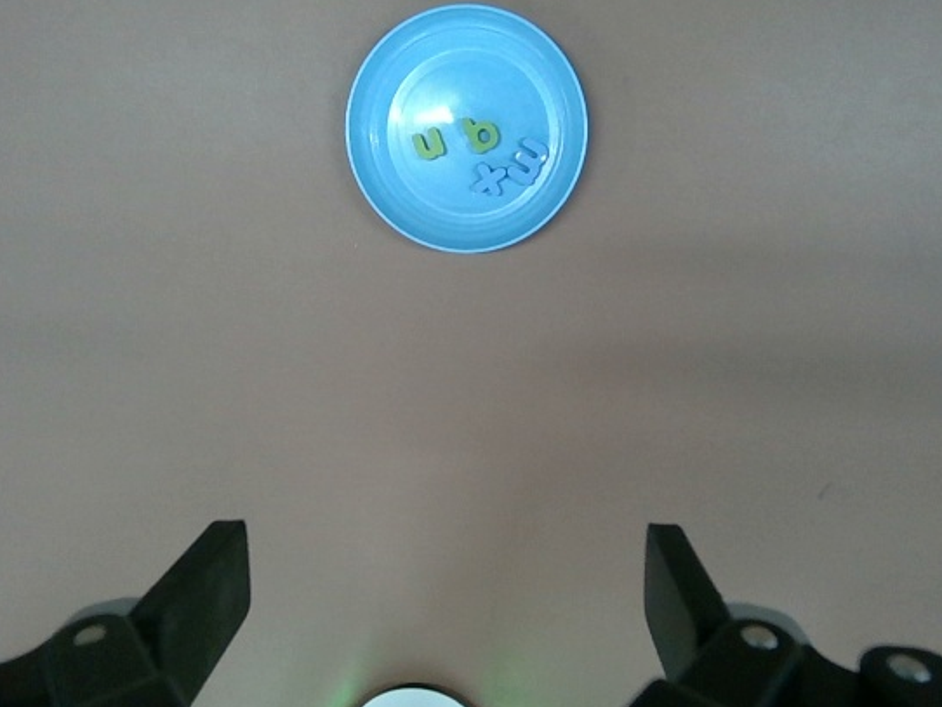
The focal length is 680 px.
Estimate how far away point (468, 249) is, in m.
0.57
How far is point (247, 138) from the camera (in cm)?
58.4
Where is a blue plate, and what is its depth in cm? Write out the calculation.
Pixel: (466, 131)
Endpoints: (466, 6), (466, 251)
Size in the image = 251 − 6 = 245 px
Physical size ≈ 19.7 cm
Distance from the camera = focal length × physical size ÷ size in the image = 680 × 19.7 ÷ 245 = 54.7 cm
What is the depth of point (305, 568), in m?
0.67
